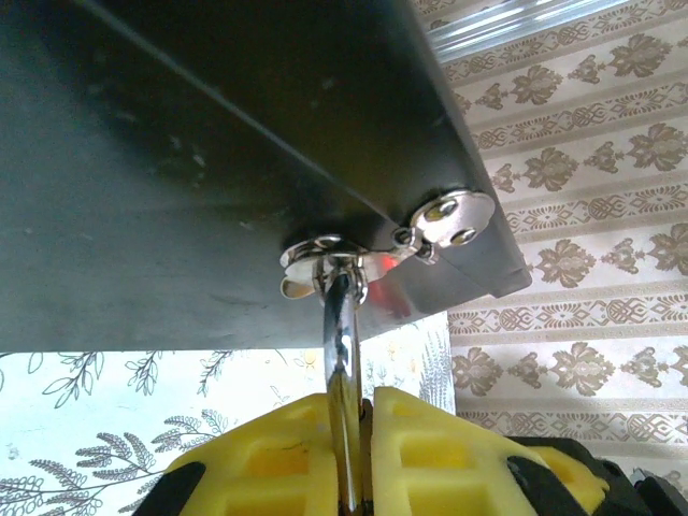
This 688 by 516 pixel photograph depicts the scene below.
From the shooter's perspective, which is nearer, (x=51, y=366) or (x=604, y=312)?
(x=51, y=366)

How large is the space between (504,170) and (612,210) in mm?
157

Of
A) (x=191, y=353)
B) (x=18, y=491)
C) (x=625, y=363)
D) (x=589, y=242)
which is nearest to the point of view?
(x=18, y=491)

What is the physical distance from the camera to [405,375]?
1.296 ft

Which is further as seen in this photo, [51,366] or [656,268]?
[656,268]

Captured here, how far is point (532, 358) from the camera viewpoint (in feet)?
1.870

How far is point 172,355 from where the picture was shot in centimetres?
16.1

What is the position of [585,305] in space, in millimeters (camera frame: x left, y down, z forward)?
(-317, 63, 555)

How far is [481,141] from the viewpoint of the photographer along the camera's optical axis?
66.6cm

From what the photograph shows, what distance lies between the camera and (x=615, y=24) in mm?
607

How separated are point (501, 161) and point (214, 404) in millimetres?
591

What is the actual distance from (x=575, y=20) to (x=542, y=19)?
4.8 centimetres

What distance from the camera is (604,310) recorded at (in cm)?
54.4

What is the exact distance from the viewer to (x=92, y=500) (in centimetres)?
12.7

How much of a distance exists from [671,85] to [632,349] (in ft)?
1.180

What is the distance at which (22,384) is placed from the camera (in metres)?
0.115

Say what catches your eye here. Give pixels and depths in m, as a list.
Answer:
- shiny metal hasp (324, 263): 0.077 m

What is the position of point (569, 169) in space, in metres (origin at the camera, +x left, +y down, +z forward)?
(-0.318, -0.128, 0.598)
